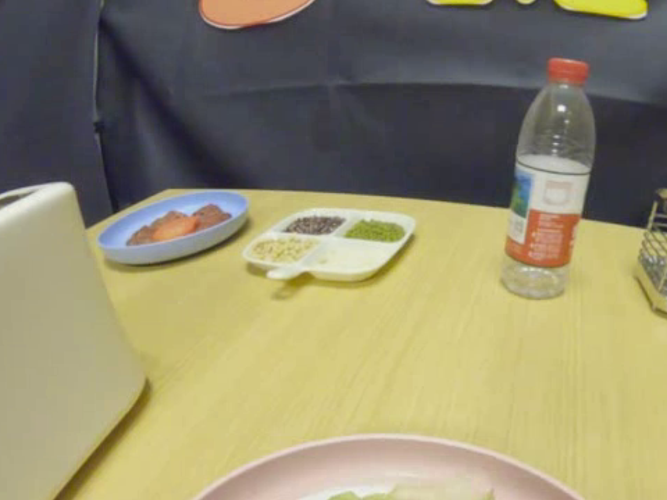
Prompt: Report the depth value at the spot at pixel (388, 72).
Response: Roughly 0.702 metres.

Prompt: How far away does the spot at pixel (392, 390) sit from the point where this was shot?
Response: Roughly 0.274 metres.

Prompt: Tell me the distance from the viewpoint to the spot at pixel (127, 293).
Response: Roughly 0.439 metres.

